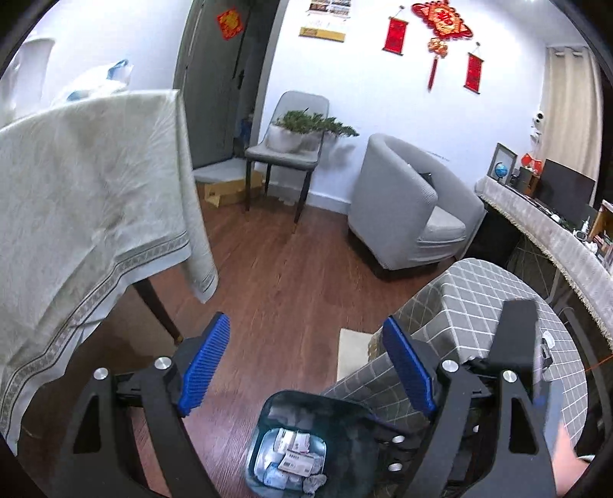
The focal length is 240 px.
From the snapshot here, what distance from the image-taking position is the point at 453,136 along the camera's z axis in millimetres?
1291

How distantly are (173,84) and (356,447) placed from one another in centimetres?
243.9

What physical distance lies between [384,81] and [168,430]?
1.771 m

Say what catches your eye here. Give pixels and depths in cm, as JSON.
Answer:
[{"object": "covered table", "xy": [495, 312], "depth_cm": 29.5}]

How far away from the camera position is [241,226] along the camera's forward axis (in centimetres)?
135.1

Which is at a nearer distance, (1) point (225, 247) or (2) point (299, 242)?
(1) point (225, 247)

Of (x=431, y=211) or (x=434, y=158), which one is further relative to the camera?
(x=434, y=158)

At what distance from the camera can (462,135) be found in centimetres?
126.5

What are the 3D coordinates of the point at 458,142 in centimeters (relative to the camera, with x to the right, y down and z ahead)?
(111.8, -81.0, 130.7)

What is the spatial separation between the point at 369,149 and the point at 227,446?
4.549 ft

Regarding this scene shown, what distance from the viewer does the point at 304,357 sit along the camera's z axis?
29.51 inches

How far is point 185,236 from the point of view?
0.371 m

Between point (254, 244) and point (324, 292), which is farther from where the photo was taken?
point (254, 244)

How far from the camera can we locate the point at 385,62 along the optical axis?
112.1 centimetres

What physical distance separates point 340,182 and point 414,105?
81.2 centimetres

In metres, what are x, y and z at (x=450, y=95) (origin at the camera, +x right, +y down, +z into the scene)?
(1.024, -1.110, 1.135)

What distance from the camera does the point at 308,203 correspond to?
5.869ft

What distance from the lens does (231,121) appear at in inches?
88.40
